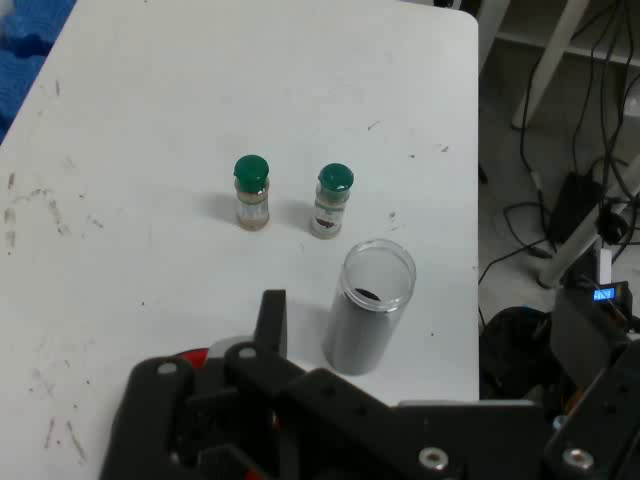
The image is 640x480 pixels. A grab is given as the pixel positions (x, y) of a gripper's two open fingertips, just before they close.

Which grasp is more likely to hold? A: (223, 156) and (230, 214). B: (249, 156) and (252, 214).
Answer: B

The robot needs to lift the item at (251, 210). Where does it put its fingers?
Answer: [[225, 184], [277, 184]]

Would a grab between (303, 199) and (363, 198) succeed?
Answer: Yes

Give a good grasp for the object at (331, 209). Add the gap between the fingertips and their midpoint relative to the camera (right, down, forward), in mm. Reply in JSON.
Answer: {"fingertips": [[307, 188], [359, 197]], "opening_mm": 58, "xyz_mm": [14, -52, 666]}

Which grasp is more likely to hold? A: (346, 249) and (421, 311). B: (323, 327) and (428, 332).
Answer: A

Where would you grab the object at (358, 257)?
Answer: [[329, 272], [419, 306]]

